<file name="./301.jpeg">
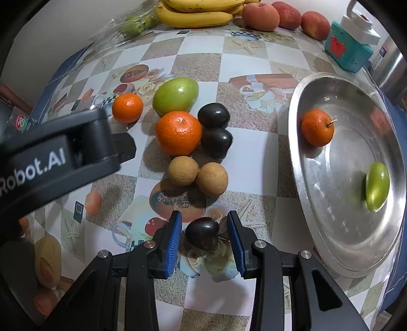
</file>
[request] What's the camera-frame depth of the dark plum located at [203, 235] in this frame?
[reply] 11.0 centimeters
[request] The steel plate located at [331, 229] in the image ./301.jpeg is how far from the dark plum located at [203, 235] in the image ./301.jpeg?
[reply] 12.7 centimeters
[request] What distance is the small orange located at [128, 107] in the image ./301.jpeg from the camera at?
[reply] 13.9 centimeters
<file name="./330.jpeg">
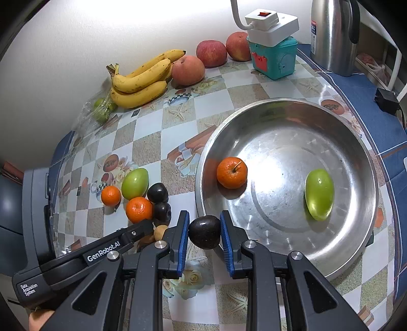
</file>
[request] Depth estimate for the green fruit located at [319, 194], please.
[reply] 12.6 centimeters
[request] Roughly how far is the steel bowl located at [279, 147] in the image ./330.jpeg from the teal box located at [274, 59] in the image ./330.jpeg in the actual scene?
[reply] 16.8 centimeters
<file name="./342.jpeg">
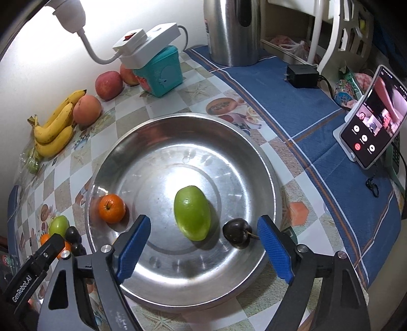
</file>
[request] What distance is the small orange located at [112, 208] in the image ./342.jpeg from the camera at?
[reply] 16.4 centimeters
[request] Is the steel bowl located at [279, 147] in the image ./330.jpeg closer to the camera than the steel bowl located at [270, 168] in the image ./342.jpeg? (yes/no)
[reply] no
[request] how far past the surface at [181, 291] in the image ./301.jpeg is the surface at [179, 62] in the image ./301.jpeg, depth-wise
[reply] 6.0 centimeters
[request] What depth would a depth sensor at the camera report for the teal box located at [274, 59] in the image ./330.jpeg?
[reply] 19.9 centimeters
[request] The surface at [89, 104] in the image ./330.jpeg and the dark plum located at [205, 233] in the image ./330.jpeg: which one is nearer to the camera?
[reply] the dark plum located at [205, 233] in the image ./330.jpeg
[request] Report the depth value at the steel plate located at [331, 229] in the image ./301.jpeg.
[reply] 10.9 centimeters
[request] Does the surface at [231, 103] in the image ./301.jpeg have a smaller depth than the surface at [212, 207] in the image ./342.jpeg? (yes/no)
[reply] yes
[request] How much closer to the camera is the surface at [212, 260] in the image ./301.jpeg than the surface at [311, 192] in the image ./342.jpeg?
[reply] 4.1 centimeters
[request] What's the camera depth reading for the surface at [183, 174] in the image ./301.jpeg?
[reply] 12.1 centimeters
